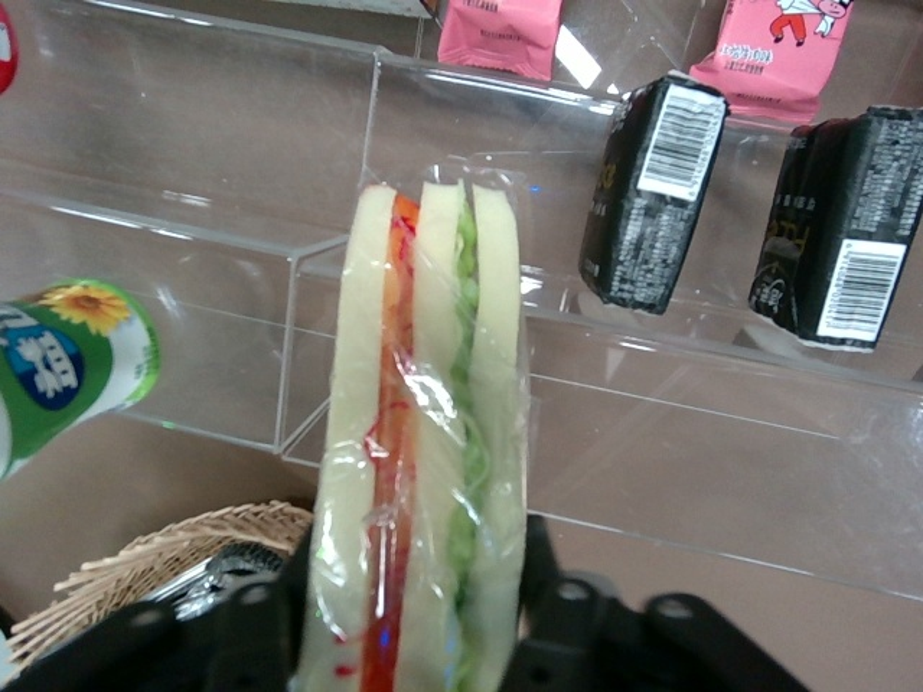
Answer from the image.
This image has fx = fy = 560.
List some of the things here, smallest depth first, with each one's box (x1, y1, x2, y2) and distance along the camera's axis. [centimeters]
green chip can: [0, 280, 160, 479], 17.0 cm
black snack package: [580, 74, 727, 314], 17.3 cm
black snack package: [750, 107, 923, 350], 17.4 cm
pink snack packet: [691, 0, 852, 124], 23.1 cm
pink snack packet: [438, 0, 562, 81], 24.3 cm
clear acrylic display shelf: [0, 0, 923, 598], 30.8 cm
wicker basket: [9, 502, 312, 669], 41.2 cm

